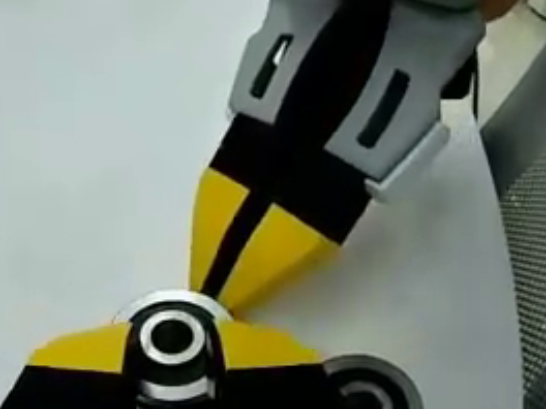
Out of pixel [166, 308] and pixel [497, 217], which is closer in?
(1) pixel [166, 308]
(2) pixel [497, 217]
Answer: 1
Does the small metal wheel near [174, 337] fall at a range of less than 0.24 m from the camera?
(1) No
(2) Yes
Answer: 2
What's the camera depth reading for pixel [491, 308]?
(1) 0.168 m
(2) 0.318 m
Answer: 1
